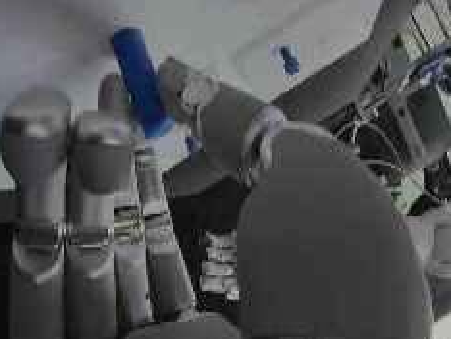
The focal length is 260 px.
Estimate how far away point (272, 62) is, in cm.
23.3
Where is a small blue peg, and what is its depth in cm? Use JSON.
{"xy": [139, 78], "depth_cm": 11.1}
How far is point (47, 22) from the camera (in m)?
0.095
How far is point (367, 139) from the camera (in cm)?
119.3
